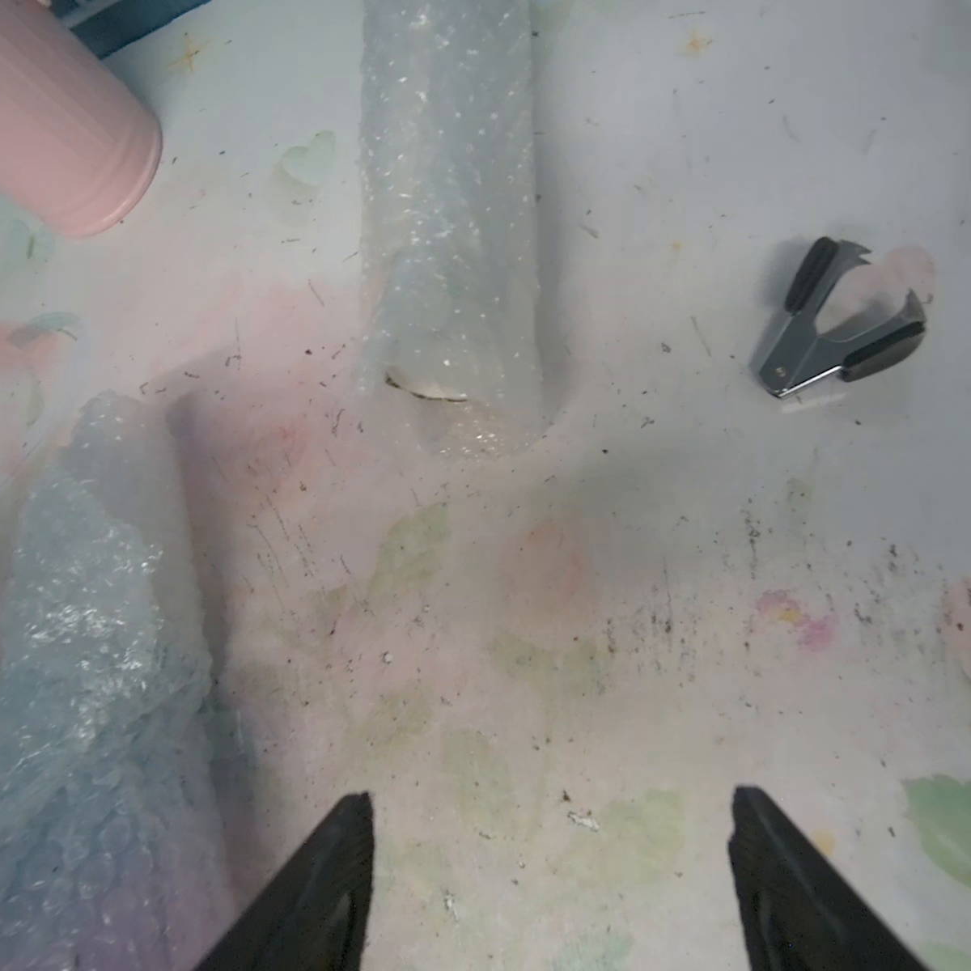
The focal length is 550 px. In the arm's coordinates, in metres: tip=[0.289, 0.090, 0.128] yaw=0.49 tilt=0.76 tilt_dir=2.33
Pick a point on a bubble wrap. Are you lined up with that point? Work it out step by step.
Bubble wrap: at (74, 871)
Spot straight below the gripper: (616, 731)
Offset right in the picture ≈ -0.159 m
Offset up in the picture ≈ -0.037 m
Picture right, in the arm's axes = (cos(yaw), sin(yaw)) = (cos(0.49), sin(0.49)) = (0.882, 0.471)
Picture up, in the arm's axes = (-sin(yaw), cos(yaw)) = (-0.471, 0.882)
Move = offset right × picture right + offset up × picture up = -0.159 × (0.882, 0.471) + (-0.037) × (-0.471, 0.882) = (-0.123, -0.108) m
New position = tip + move = (0.289, 0.090) + (-0.123, -0.108) = (0.166, -0.018) m
Distance to move = √((-0.123)² + (-0.108)²) = 0.164 m
Lined up (within 0.02 m)? 0.164 ≥ 0.02, so no
